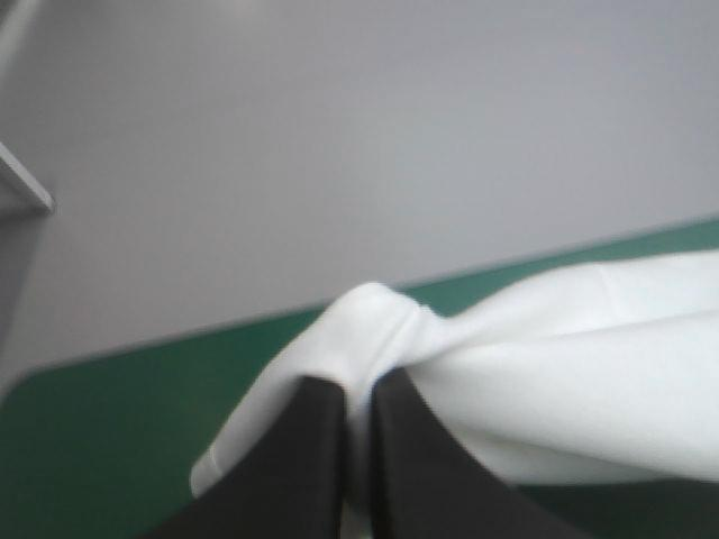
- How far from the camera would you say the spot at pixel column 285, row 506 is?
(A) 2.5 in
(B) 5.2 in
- A
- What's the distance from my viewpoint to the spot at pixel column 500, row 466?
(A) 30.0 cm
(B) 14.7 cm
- B
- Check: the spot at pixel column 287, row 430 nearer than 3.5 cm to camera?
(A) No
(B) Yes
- A
